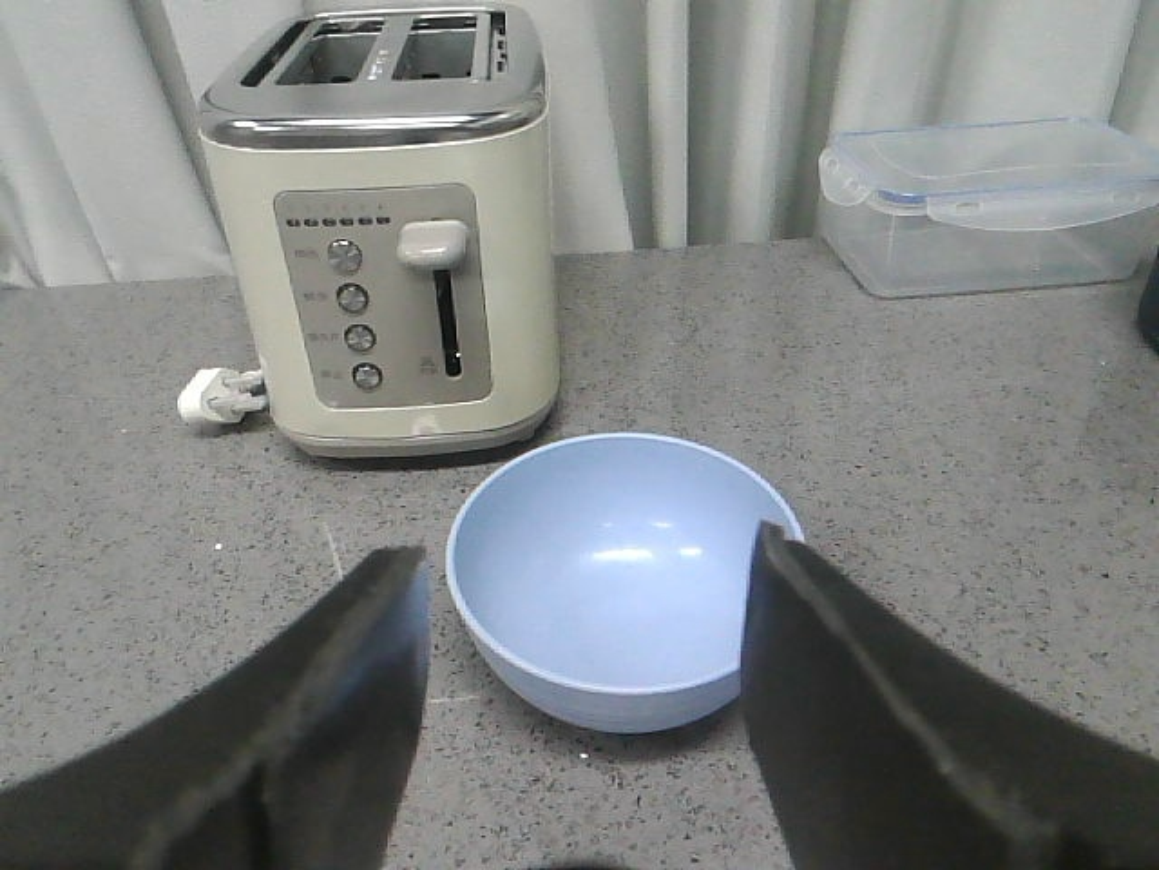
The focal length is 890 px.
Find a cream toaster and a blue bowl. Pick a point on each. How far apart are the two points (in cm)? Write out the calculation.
Cream toaster: pixel (375, 136), depth ≈ 35.6 cm
Blue bowl: pixel (602, 551), depth ≈ 38.8 cm
Offset across the image ≈ 19.4 cm
Depth offset = 38.8 - 35.6 = 3.2 cm
Total distance = sqrt(offset across the image^2 + depth offset^2) = sqrt(19.4^2 + 3.2^2) = 19.7 cm
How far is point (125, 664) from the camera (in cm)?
36.0
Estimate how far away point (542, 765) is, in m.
0.318
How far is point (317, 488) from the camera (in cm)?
44.8
